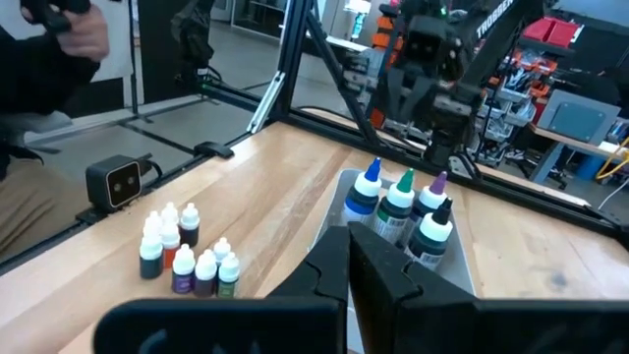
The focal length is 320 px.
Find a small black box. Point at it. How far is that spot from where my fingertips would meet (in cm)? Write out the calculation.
Where the fingertips would meet: at (346, 232), depth ≈ 10.9 cm
Small black box: at (117, 181), depth ≈ 33.5 cm
Ahead = object depth - fingertip depth = 33.5 - 10.9 = 22.6 cm
Right of the fingertips ≈ -22.2 cm
Down from the fingertips ≈ -1.5 cm
Distance = √(ahead² + right² + down²) = √(22.6² + (-22.2)² + (-1.5)²) = 31.7 cm
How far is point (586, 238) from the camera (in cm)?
57.5
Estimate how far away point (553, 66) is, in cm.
186.1
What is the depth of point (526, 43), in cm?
184.5
